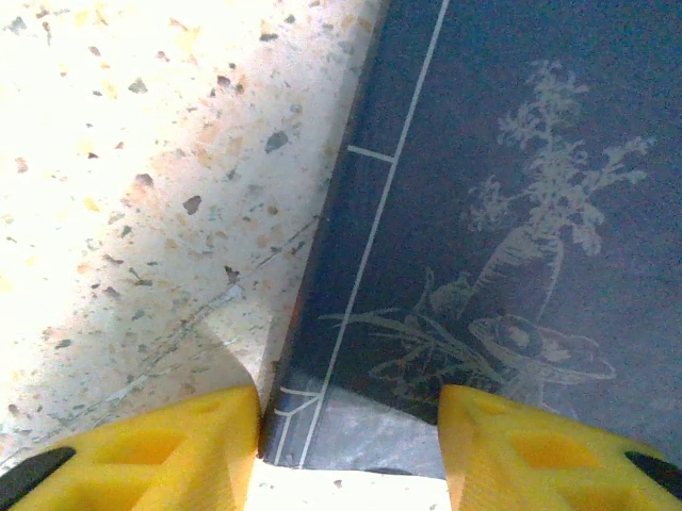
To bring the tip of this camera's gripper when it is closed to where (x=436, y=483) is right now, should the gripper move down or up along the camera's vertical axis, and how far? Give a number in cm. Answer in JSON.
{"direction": "down", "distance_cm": 3.1}

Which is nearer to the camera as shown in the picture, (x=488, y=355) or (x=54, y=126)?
(x=54, y=126)

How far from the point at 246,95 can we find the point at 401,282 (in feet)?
0.145

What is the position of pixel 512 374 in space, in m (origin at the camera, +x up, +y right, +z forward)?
(-0.026, 0.037, 0.089)

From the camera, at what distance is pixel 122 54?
0.064m

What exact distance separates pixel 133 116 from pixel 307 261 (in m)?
0.040

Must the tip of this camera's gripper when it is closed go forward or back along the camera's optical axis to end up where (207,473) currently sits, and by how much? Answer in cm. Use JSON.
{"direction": "back", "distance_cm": 2.9}

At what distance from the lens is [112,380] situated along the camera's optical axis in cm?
8.2

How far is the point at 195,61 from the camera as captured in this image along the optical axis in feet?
0.221

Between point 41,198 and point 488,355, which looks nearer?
point 41,198

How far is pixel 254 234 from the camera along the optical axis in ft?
0.261

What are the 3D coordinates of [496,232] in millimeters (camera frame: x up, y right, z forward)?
(4, 30, 80)

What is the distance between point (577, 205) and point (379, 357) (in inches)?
1.89

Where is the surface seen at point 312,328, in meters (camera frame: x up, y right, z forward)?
(-0.014, -0.005, 0.081)

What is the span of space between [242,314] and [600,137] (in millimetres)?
75

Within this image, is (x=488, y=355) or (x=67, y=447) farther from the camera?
(x=488, y=355)

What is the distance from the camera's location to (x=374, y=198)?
75 mm

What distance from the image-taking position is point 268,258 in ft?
0.268

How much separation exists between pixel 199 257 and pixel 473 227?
5.2cm

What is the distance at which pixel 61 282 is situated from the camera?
0.073 meters

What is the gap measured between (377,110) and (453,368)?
56 mm

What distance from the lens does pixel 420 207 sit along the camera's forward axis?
0.076 meters

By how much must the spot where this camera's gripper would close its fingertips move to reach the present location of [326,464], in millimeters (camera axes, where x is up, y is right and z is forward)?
(-14, -5, 1)

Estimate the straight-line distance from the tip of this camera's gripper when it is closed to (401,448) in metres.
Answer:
0.017

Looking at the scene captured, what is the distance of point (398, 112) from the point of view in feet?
0.232
